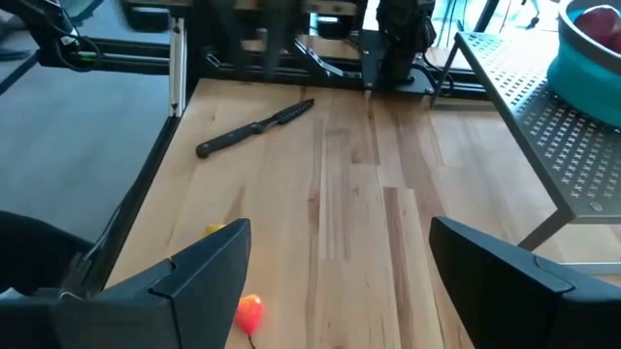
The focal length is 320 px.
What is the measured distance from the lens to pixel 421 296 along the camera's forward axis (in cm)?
35.2

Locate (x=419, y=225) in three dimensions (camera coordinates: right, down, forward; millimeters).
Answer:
(134, 66, 410)

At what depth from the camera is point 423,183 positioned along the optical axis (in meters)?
0.456

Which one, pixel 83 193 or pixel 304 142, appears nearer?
pixel 304 142

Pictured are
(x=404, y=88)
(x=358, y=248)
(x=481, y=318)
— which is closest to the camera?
(x=481, y=318)

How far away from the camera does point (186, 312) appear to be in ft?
0.204

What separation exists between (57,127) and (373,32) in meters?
1.758

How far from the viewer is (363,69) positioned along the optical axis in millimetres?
581

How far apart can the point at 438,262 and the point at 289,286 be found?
0.275m

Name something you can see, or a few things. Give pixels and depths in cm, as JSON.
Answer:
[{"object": "knife", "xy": [254, 128], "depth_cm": 48.9}]

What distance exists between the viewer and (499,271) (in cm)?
7.3

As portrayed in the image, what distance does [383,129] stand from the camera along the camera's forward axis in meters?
0.522

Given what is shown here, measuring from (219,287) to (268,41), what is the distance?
0.565 ft

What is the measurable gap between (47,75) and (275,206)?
227.0cm

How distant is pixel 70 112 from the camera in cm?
170.3

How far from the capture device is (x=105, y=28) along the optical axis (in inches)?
90.85

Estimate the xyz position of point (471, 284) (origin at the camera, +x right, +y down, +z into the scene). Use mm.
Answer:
(41, 29, 83)

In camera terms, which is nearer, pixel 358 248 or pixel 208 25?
pixel 208 25
